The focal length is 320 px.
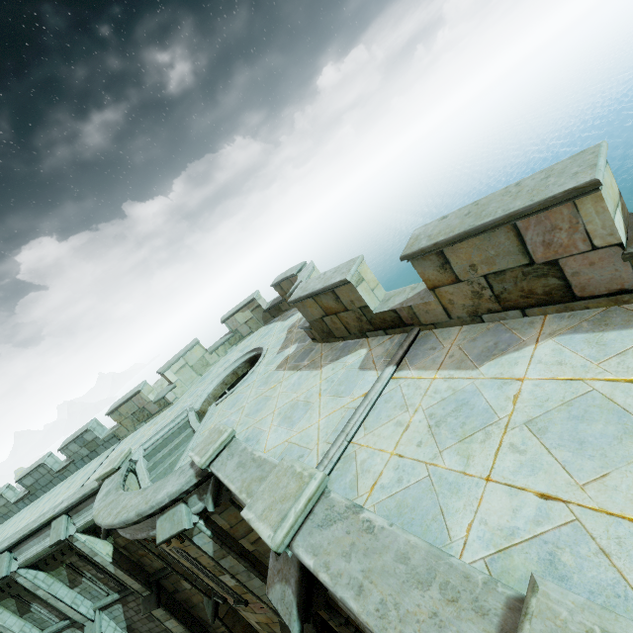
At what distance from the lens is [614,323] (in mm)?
3273

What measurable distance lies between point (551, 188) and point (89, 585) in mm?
19647

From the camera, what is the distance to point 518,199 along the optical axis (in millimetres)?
3473

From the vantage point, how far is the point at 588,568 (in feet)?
6.54

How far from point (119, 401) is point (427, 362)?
48.6 feet

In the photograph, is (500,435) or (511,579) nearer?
(511,579)

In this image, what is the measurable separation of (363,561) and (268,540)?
1.11 m

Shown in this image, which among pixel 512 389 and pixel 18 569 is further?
pixel 18 569

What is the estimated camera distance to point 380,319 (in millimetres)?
6125

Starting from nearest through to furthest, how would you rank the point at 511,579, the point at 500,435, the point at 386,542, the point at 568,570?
the point at 568,570, the point at 511,579, the point at 386,542, the point at 500,435

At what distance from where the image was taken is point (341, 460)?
4.23 metres

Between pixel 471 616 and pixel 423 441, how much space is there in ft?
5.50

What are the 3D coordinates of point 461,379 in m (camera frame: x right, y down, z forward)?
(1.85, 0.80, 4.03)

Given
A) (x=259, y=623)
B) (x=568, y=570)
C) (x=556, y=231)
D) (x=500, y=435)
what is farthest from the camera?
(x=259, y=623)

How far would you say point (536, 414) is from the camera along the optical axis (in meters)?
3.02

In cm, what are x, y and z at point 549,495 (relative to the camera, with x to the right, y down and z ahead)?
(179, 137, 244)

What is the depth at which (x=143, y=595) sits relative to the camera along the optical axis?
41.0 ft

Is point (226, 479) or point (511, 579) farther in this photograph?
point (226, 479)

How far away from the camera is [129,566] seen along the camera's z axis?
40.0 ft

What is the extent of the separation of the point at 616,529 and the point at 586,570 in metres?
0.33

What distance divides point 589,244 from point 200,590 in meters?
13.0

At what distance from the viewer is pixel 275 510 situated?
3648 mm

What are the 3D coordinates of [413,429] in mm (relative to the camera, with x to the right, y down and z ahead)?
(1187, 1380, 3855)
